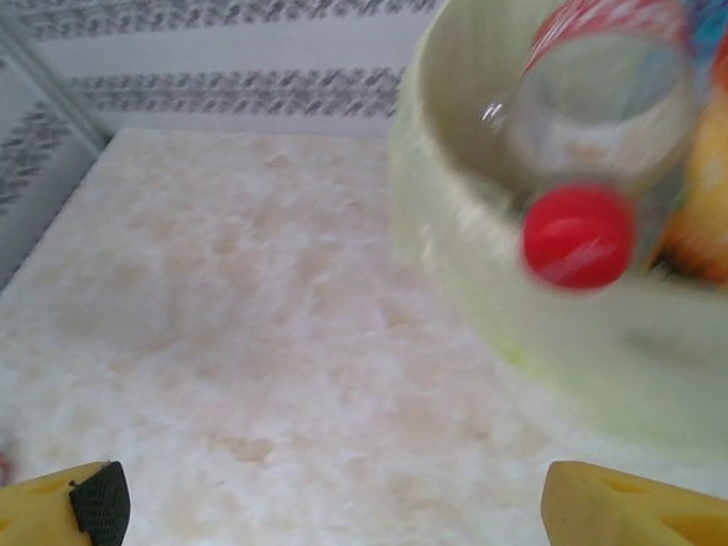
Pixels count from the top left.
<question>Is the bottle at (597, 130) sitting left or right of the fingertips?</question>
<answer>Right.</answer>
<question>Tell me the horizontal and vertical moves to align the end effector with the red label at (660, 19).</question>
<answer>0.110m right; 0.088m up.</answer>
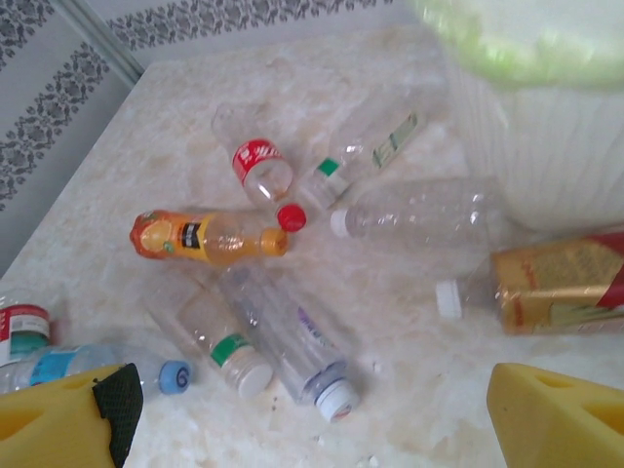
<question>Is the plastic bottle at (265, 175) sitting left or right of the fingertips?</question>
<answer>Left.</answer>
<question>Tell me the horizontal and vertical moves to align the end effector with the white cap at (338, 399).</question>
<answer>0.021m right; 0.169m down.</answer>
